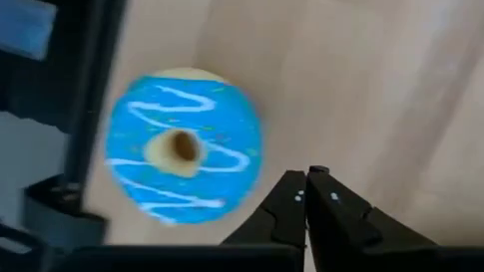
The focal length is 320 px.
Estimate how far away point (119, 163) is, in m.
0.164
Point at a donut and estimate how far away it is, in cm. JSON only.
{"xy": [210, 176], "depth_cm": 16.1}
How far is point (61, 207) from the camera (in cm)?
20.4
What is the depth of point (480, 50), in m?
0.161
